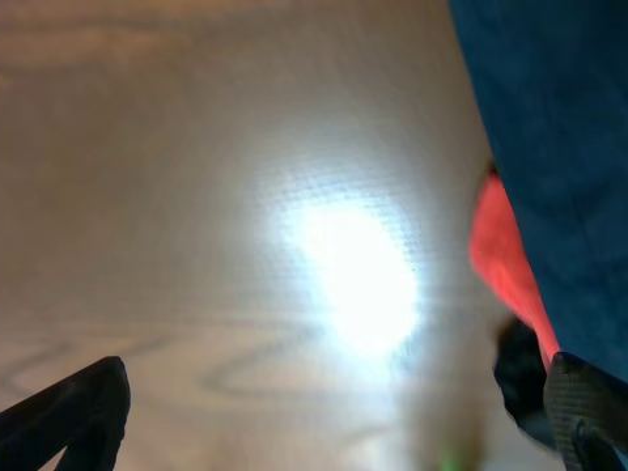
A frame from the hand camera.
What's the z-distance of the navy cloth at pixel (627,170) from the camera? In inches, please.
6.7 inches
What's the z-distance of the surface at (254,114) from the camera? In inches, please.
8.4 inches
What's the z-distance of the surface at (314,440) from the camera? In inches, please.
12.7 inches
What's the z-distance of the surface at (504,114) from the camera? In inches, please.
7.0 inches
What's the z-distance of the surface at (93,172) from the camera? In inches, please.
9.8 inches
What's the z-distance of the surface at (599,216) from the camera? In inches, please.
7.0 inches
